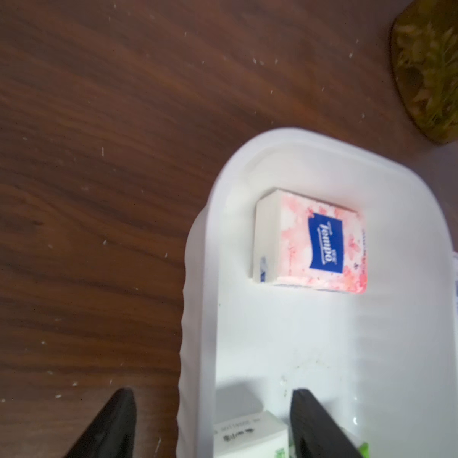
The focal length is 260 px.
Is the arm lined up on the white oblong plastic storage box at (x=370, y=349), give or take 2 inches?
No.
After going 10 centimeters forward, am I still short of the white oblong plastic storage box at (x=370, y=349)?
No.
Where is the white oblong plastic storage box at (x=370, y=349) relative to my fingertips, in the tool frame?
4.6 inches right, 2.6 inches down, 3.2 inches forward.
